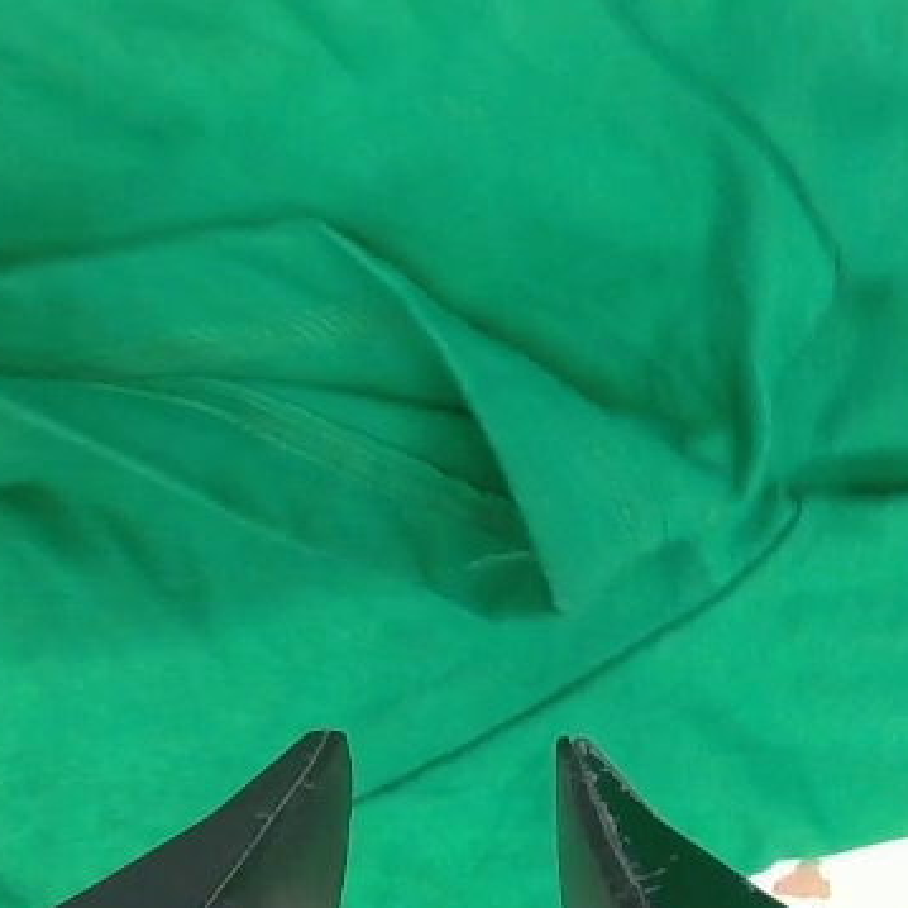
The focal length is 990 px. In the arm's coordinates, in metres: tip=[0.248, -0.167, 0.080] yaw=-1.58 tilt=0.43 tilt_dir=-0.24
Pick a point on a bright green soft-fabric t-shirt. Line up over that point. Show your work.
Bright green soft-fabric t-shirt: at (749, 380)
Where the gripper would land: (430, 584)
Error right in the image ≈ 0.064 m
Error up in the image ≈ 0.041 m
Image right, in the arm's axes = (cos(yaw), sin(yaw)) = (cos(-1.58), sin(-1.58)) = (-0.009, -1.000)
Image up, in the arm's axes = (-sin(yaw), cos(yaw)) = (1.000, -0.009)
Move = error right · image right + error up · image up = 0.064 · (-0.009, -1.000) + 0.041 · (1.000, -0.009) = (0.040, -0.064) m
Target = tip + move = (0.248, -0.167) + (0.040, -0.064) = (0.288, -0.231) m
Length of the move = √(0.040² + (-0.064)²) = 0.075 m
Already lined up (within 0.02 m)? 0.075 ≥ 0.02, so no
